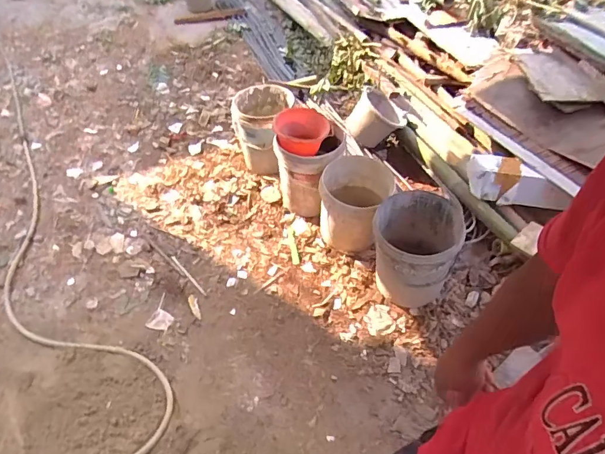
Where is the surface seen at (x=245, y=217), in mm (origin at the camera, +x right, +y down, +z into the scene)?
(-267, -44, 2014)

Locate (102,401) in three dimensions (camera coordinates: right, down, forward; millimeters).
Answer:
(-638, 555, 1387)

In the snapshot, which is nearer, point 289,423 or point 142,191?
point 289,423

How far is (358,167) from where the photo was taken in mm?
1793

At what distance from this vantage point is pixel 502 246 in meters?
1.81

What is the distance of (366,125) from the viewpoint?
84.19 inches

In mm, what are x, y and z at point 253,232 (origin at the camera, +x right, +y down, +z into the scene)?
(-223, 22, 1969)

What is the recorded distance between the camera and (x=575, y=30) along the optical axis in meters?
2.07

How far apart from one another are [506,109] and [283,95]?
3.494 ft

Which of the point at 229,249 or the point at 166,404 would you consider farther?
the point at 229,249

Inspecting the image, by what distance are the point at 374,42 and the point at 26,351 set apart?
8.026 ft

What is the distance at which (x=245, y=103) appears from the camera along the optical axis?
2111 millimetres

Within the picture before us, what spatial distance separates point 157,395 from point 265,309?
48.6cm

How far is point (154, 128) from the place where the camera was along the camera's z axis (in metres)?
2.42

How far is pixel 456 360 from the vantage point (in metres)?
0.65

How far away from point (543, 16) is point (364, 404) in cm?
229.3

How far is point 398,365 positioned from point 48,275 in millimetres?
1477

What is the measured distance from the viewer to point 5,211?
6.715ft

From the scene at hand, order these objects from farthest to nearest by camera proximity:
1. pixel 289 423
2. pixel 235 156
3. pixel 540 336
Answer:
pixel 235 156, pixel 289 423, pixel 540 336

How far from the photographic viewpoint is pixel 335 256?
1.85m

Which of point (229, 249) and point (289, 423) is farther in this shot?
point (229, 249)

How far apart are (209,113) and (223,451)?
1.82 metres

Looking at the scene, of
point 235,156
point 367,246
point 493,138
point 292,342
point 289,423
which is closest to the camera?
point 289,423
